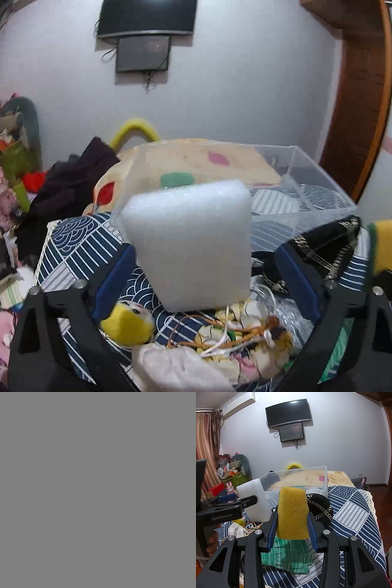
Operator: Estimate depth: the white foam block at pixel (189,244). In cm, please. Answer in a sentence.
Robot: In this image, the depth of the white foam block at pixel (189,244) is roughly 10.9 centimeters.
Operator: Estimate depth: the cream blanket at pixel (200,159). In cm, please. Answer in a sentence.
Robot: In this image, the depth of the cream blanket at pixel (200,159) is roughly 27.5 centimeters.
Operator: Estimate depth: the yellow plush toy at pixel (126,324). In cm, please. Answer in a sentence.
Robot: In this image, the depth of the yellow plush toy at pixel (126,324) is roughly 11.0 centimeters.
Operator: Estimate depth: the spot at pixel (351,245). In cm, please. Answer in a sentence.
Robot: In this image, the depth of the spot at pixel (351,245) is roughly 15.3 centimeters.
